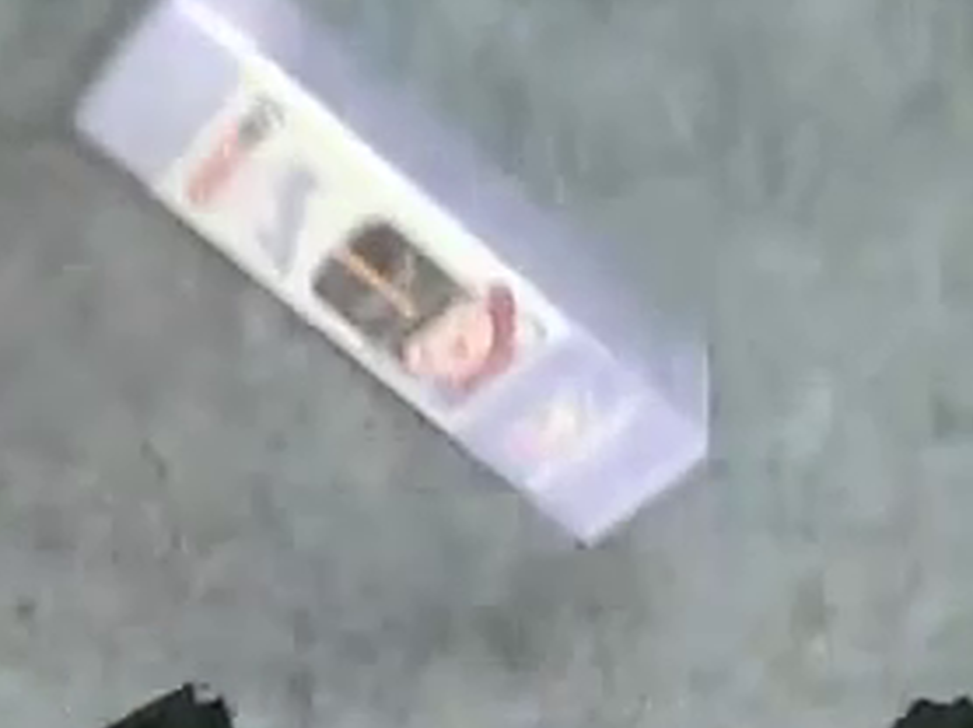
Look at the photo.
What is the maximum extent of the small lavender box at (470, 302)?
Answer: 2.6 inches.
